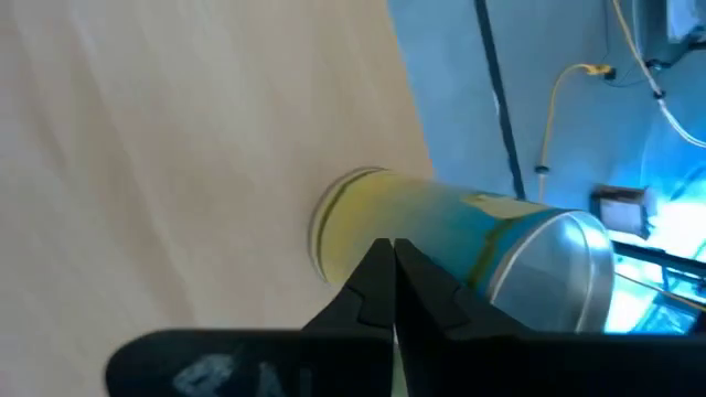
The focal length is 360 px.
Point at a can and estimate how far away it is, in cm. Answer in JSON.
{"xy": [487, 236], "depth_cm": 10.2}
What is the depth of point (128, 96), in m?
0.12
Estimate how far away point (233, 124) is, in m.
0.14
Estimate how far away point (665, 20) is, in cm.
217.0
